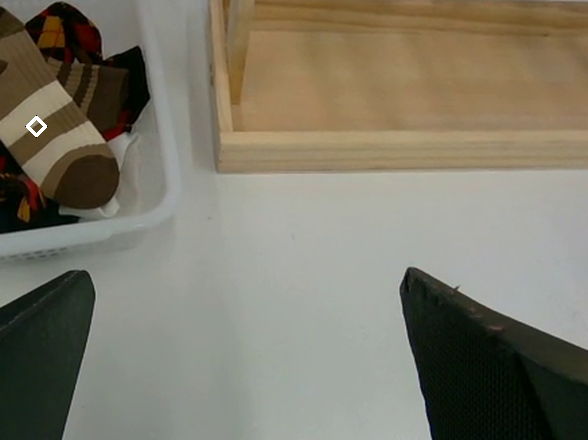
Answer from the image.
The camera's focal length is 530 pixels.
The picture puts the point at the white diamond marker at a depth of 0.477 m.
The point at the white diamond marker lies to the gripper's left.
